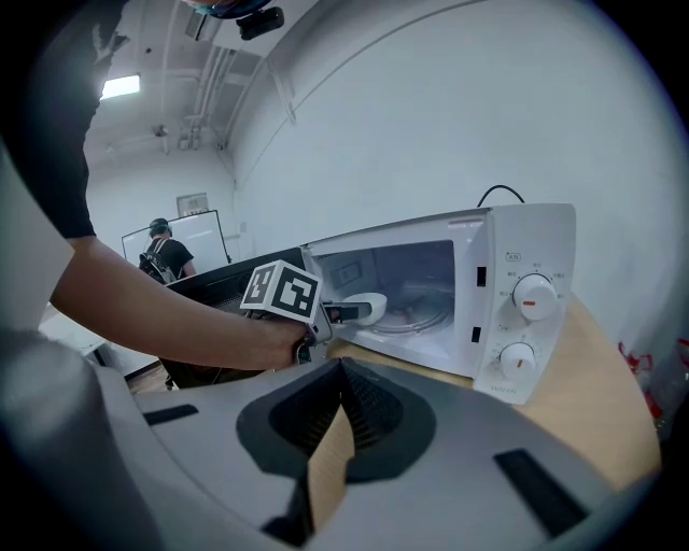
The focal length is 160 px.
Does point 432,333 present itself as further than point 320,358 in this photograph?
Yes

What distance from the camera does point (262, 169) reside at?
1.34 m

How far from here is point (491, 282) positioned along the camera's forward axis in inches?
5.22

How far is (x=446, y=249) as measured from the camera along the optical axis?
0.38m

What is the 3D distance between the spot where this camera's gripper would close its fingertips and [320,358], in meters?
0.14

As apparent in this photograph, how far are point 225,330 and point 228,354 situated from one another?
0.088 ft

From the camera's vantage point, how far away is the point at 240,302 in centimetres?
27.2

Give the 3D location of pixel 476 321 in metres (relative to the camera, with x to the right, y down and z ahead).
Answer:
(0.158, 0.055, 0.160)

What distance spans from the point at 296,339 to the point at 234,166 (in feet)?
9.12

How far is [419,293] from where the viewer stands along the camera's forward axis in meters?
0.42

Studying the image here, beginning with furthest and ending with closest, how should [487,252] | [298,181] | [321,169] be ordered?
[298,181], [321,169], [487,252]

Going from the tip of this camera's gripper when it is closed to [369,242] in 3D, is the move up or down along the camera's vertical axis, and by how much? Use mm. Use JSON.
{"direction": "up", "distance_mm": 101}

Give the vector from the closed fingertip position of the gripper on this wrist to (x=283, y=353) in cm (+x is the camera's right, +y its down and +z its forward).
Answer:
(-7.1, 4.7, 8.3)

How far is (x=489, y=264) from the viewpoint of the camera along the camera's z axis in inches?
5.27

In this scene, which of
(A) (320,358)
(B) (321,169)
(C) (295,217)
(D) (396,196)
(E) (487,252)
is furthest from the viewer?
(C) (295,217)

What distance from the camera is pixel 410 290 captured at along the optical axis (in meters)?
0.46

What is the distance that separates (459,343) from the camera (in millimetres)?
182

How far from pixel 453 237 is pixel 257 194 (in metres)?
1.92

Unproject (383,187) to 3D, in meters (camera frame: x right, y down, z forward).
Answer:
(0.183, -0.413, 0.700)

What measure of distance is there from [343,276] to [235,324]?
13.02 inches

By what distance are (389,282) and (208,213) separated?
2.01 metres

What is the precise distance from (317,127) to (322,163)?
0.26m

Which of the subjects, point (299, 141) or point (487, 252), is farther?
point (299, 141)

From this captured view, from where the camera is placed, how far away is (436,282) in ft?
1.39

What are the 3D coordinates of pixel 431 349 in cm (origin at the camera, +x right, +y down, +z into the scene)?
(13.8, 11.8, 22.9)

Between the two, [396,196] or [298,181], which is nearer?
[396,196]

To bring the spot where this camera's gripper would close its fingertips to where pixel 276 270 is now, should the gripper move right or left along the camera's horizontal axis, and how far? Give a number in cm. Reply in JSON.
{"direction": "left", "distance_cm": 7.4}
